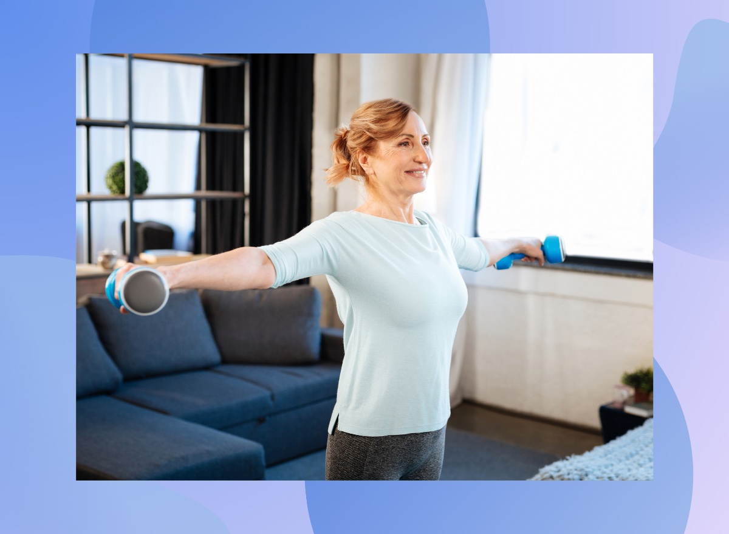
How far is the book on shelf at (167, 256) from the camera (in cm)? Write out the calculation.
Edges: (139, 257), (192, 253)
Real span: about 27.8 cm
Span in pixels = sqrt((192 - 139)^2 + (257 - 253)^2) = 53 px
Focal length: about 820 px
Depth = focal length * real span / span in pixels = 820 * 27.8 / 53 = 430.1 cm
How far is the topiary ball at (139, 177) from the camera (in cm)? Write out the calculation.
Edges: (105, 177), (148, 177)
Real span: about 22.0 cm
Span in pixels = 148 - 105 = 43 px
Depth = focal length * real span / span in pixels = 820 * 22.0 / 43 = 419.5 cm
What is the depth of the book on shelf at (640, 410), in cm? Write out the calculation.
Edges: (623, 410), (653, 409)
Real span: about 13.3 cm
Span in pixels = sqrt((653 - 623)^2 + (410 - 409)^2) = 30 px
Depth = focal length * real span / span in pixels = 820 * 13.3 / 30 = 363.5 cm
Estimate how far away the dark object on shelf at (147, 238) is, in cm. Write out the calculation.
Edges: (121, 236), (174, 236)
Real span: about 32.9 cm
Span in pixels = 174 - 121 = 53 px
Depth = focal length * real span / span in pixels = 820 * 32.9 / 53 = 509.0 cm
